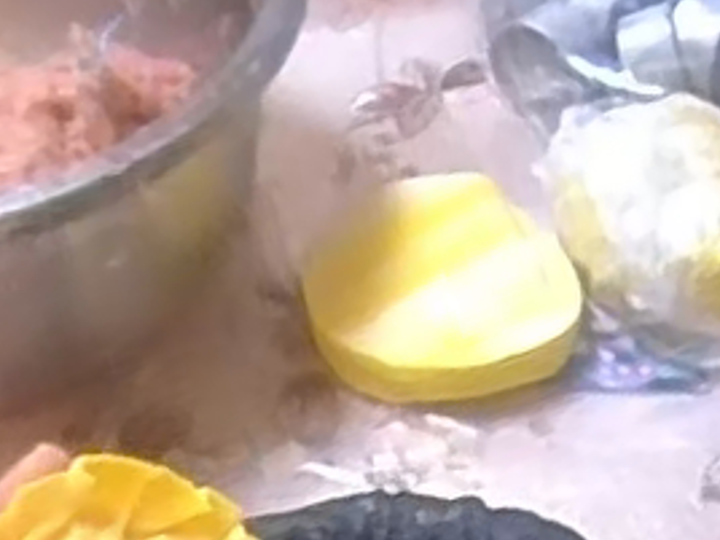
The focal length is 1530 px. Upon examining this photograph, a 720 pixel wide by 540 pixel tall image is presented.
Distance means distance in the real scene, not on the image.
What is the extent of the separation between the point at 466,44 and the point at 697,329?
19.9cm

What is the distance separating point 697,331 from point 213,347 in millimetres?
162

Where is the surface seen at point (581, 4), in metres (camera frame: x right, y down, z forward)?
(0.087, -0.104, 0.597)

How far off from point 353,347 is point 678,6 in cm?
17.8

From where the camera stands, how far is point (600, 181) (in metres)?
0.508

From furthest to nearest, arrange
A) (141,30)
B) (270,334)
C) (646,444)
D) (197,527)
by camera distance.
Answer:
(141,30)
(270,334)
(646,444)
(197,527)

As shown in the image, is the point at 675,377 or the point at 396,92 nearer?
the point at 675,377

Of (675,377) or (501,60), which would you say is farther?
(501,60)

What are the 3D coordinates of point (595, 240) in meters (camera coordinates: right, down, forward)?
(0.078, -0.010, 0.504)

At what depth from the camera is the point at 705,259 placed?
18.83 inches

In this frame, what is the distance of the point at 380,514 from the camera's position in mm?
374

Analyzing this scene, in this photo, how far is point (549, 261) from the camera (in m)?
0.515

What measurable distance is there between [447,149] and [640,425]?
15.6 cm

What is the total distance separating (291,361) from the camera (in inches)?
20.26

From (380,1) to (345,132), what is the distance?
9.6cm

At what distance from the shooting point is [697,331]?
0.492 metres

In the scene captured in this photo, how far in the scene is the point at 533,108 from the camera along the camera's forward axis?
1.983 ft

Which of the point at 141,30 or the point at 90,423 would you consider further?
the point at 141,30

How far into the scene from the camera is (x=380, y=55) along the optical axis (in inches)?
25.41

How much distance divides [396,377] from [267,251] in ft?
0.317

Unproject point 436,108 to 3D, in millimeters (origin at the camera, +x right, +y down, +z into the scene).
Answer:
(31, -64, 612)

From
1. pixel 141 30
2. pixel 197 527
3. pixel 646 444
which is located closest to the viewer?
pixel 197 527

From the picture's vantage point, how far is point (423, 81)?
2.057 feet
